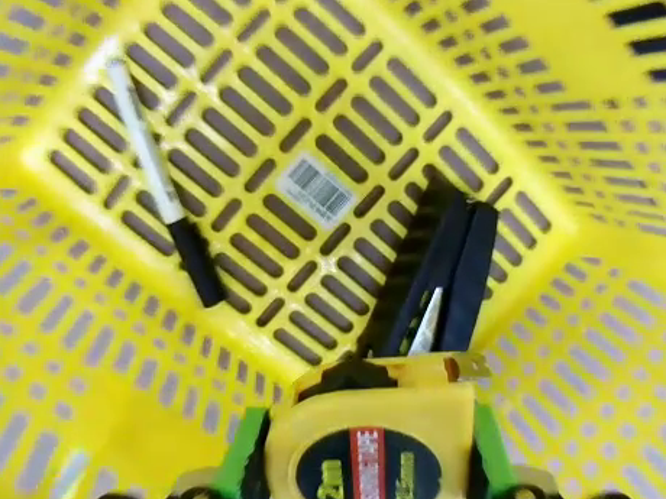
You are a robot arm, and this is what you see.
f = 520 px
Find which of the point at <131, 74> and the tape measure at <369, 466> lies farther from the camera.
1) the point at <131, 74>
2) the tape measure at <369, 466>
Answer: 1) the point at <131, 74>
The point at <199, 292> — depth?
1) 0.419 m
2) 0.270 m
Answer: 2) 0.270 m
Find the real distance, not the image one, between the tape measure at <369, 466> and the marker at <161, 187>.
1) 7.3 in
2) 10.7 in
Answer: 1) 7.3 in
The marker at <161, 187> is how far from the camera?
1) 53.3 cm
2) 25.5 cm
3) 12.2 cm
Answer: 2) 25.5 cm
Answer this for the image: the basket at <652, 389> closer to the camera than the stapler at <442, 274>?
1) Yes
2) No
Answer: 1) Yes
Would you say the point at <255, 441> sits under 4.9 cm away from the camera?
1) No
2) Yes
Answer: 1) No
